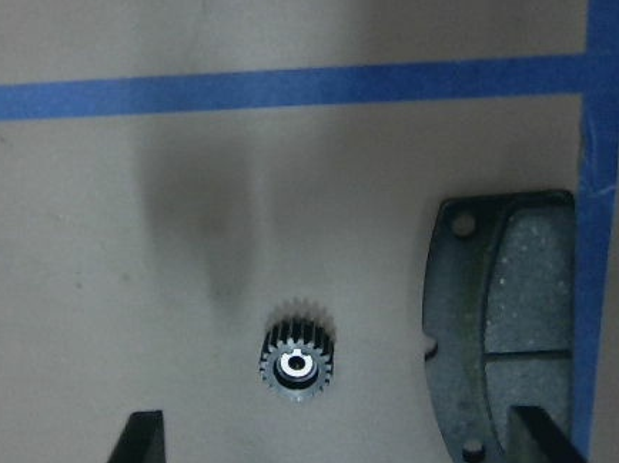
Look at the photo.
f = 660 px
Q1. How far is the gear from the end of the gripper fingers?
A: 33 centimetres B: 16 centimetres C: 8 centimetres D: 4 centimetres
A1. D

